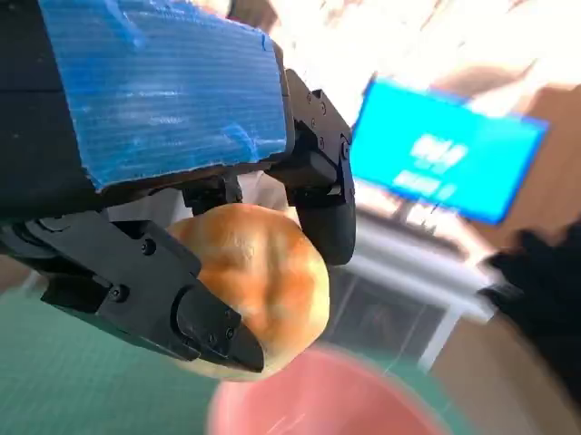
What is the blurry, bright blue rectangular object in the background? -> A screen
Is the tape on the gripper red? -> No, the tape on the gripper is blue.
Work out whether the spot at pixel (62, 380) or the spot at pixel (392, 371) is the more distant one. -> the spot at pixel (392, 371)
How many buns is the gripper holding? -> The gripper is holding one bun.
Tell me how far into the scene the spot at pixel (201, 408) sits, measured from the camera. -> approx. 0.340 metres
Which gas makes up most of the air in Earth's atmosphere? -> Nitrogen makes up most of the air in Earth's atmosphere.
